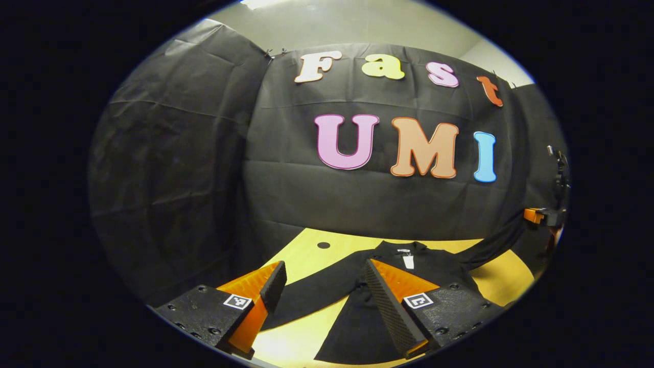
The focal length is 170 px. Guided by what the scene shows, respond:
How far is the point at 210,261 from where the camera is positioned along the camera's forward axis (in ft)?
1.68

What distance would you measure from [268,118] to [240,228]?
721 mm

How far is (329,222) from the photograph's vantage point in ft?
2.53

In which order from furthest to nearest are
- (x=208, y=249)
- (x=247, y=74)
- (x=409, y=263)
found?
(x=247, y=74), (x=208, y=249), (x=409, y=263)

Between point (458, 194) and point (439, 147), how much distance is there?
27.1cm

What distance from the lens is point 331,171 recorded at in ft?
2.45

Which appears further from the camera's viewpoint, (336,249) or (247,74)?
(247,74)

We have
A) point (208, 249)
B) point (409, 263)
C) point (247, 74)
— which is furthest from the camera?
point (247, 74)

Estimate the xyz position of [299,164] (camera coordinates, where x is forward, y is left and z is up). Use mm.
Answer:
(783, 136, 123)

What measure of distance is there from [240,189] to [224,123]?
0.41m

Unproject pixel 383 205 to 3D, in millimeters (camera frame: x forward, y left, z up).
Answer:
(699, -257, -100)

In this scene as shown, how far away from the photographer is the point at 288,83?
0.77m

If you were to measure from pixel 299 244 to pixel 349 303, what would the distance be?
0.35 meters

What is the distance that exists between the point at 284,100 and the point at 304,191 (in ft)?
1.97

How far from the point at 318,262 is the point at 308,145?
1.948 ft

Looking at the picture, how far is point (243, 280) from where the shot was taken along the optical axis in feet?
0.30

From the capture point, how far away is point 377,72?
62.1cm

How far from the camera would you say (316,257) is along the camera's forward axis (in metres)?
0.51

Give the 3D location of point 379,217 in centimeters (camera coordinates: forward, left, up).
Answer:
(71.0, -24.4, -16.4)

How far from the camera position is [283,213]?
82.2 cm

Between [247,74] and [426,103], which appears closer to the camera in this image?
[426,103]

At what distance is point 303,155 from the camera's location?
77.6 centimetres
